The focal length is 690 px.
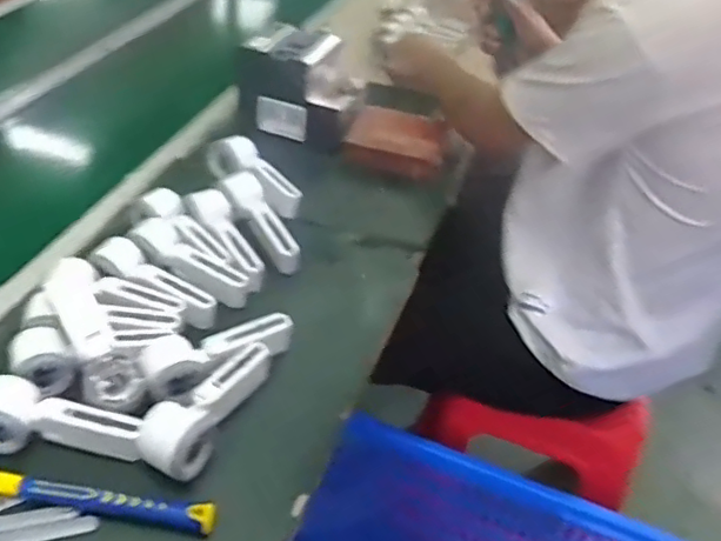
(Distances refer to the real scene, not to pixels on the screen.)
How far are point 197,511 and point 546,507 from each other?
2.137 feet

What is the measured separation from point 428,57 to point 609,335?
489 millimetres

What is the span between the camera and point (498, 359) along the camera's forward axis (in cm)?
109.0

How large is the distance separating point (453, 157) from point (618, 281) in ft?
0.945

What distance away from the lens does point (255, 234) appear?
0.889m

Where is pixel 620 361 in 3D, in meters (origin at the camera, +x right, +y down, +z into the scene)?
(0.335, 0.116, 0.979)

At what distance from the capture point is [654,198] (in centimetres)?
87.8

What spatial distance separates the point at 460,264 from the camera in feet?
3.535

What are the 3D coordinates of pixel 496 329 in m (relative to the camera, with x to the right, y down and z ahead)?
(0.196, 0.085, 1.069)

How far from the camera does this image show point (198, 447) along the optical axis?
63.4 cm

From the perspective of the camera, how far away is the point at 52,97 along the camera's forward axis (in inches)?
87.89

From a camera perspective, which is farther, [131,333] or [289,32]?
[289,32]

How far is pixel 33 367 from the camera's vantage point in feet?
2.170

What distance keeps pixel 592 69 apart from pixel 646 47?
0.219 ft

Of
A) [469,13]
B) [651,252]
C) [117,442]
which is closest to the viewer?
[117,442]

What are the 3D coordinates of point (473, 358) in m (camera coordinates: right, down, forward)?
(0.169, 0.132, 1.117)

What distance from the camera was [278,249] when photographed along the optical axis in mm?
878

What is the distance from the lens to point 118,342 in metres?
0.694

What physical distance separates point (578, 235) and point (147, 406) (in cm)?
60.3

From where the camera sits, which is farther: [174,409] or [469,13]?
[469,13]

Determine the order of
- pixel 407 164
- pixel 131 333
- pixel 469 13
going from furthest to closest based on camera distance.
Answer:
pixel 469 13
pixel 407 164
pixel 131 333

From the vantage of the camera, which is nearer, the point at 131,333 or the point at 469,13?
the point at 131,333

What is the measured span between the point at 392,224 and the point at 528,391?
1.051ft
